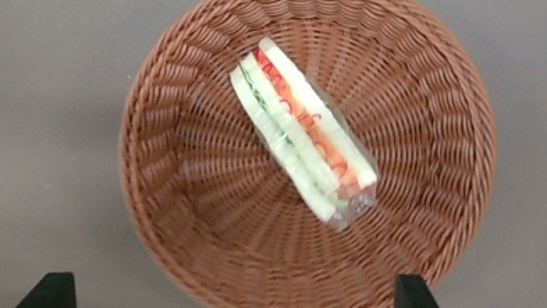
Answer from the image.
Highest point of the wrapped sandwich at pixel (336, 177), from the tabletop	13.2cm
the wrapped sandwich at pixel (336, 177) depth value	35.1cm
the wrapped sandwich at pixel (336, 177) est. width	5.5cm
